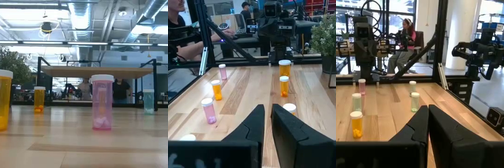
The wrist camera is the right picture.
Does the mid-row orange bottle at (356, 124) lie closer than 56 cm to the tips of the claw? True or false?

True.

